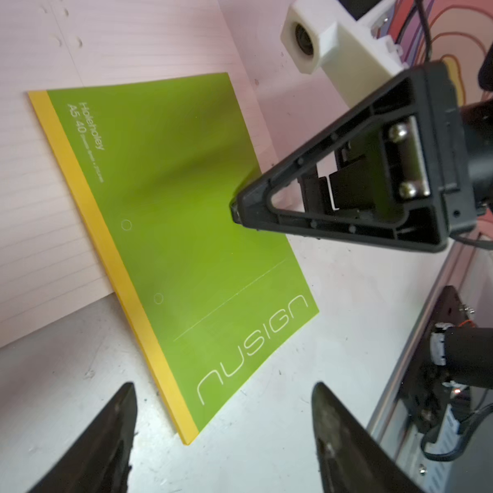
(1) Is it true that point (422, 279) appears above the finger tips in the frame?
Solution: Yes.
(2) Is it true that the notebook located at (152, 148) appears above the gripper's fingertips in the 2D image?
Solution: Yes.
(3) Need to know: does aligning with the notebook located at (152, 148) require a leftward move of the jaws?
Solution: yes
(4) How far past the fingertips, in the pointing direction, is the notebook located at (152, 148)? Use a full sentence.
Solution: To be level with the notebook located at (152, 148), the gripper must still advance 13.9 centimeters.
